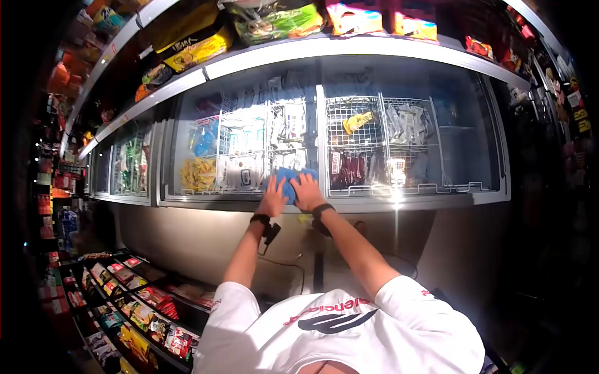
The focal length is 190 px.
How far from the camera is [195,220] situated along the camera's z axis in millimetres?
1564

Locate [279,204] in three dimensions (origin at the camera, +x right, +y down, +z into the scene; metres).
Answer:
(-0.092, 0.069, 0.624)

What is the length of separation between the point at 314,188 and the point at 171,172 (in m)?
0.845

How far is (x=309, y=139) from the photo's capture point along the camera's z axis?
906 millimetres

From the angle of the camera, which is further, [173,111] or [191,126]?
[191,126]

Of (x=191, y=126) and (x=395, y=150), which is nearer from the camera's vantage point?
(x=395, y=150)

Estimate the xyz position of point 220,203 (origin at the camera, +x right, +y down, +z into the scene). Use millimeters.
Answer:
(-404, 94, 830)

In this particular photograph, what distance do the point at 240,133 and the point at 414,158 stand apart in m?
0.990

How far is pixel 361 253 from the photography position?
347 millimetres

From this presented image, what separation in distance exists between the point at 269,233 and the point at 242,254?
0.498ft

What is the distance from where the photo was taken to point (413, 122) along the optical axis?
851mm

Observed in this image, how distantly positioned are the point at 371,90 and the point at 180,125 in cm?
116.2

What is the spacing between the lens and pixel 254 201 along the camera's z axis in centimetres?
83.6

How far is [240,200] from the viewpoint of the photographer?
2.694 feet

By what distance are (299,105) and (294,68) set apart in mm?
197

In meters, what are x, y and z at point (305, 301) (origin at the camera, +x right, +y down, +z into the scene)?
(-0.003, 0.260, 0.368)

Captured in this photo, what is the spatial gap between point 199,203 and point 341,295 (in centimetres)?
78.1

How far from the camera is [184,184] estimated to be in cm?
98.7

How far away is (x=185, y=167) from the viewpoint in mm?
999

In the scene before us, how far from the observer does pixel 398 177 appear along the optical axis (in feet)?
3.217
